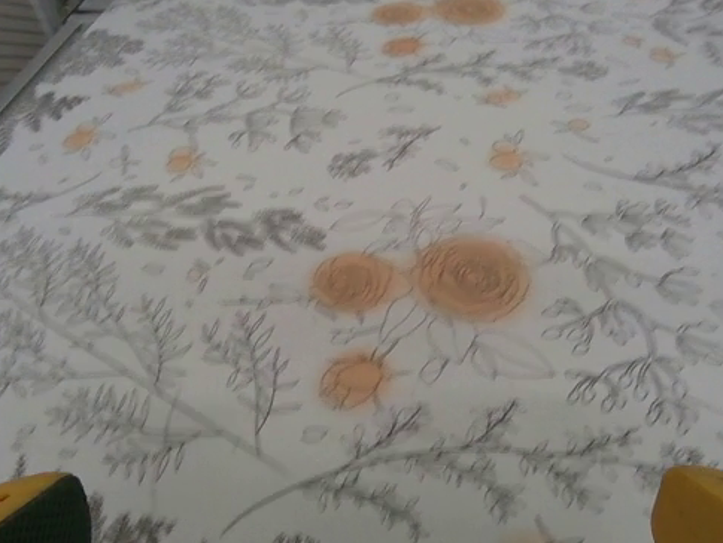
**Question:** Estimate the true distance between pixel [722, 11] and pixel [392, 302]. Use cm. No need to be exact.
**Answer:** 27 centimetres

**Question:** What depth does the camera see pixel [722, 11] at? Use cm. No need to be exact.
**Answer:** 32 centimetres

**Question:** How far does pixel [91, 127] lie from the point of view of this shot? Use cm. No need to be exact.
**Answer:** 28 centimetres

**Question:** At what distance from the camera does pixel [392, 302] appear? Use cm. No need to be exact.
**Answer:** 20 centimetres

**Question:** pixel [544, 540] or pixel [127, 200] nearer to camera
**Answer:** pixel [544, 540]

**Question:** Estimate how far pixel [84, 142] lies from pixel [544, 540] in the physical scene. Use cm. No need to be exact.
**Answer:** 25 centimetres

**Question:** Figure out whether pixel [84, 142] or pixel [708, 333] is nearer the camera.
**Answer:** pixel [708, 333]

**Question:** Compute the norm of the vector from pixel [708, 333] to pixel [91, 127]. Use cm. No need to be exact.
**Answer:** 27 centimetres

